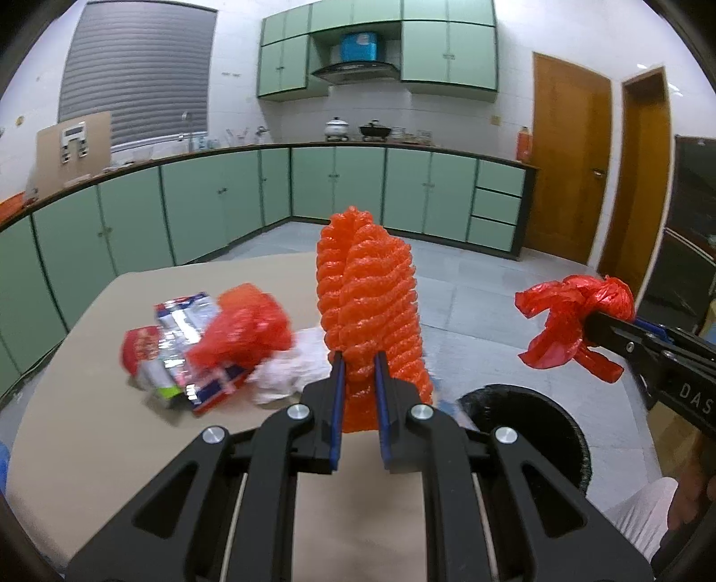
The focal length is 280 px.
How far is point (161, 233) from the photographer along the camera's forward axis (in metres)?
1.343

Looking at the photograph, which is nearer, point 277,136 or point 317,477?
point 317,477

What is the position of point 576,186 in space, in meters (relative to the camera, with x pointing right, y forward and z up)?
(2.077, 1.884, 1.027)

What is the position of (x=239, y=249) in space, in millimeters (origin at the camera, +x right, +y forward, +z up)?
(-942, 1972, 339)

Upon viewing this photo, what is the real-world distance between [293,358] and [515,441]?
227 mm

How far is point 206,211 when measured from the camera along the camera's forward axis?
5.316 feet

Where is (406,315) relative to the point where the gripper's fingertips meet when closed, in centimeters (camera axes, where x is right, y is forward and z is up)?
(2.3, 0.5, 2.4)

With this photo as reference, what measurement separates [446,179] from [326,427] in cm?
217.0

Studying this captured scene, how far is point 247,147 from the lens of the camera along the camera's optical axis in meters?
1.801

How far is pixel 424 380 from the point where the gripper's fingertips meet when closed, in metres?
0.034

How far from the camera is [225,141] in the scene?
2.092 meters

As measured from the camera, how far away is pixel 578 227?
2.038 meters

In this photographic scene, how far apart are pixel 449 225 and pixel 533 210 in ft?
3.242

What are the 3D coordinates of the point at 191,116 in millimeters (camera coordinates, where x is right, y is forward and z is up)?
(-1441, 1652, 1507)

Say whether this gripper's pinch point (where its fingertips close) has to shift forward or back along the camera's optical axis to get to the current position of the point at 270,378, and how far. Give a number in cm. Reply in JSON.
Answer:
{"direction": "forward", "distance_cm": 10.9}

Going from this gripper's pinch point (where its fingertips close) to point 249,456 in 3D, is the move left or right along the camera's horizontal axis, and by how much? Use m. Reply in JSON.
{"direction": "left", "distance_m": 0.031}

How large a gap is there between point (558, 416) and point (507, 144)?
8.085 ft

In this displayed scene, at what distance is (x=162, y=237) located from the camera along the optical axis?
1356 millimetres

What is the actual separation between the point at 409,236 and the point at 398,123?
1.184 meters

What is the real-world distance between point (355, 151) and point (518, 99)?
1.648 m

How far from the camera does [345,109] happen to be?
2419 millimetres

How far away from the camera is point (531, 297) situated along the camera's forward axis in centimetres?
12.3

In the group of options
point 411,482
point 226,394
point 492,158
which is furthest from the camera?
point 492,158

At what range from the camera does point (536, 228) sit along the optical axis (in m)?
2.246

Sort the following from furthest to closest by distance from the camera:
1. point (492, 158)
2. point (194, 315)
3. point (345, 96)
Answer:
point (345, 96) → point (492, 158) → point (194, 315)

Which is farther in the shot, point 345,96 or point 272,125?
point 272,125

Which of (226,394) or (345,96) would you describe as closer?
(226,394)
